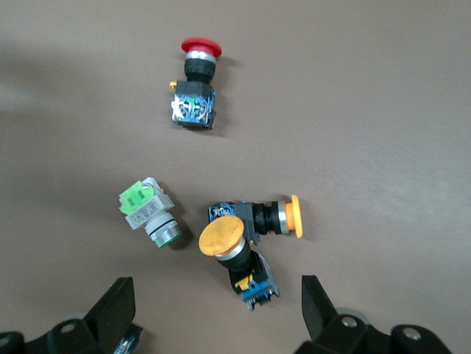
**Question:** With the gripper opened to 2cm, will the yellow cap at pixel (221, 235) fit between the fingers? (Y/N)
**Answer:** N

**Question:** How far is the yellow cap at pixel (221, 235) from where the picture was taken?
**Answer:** 0.214m.

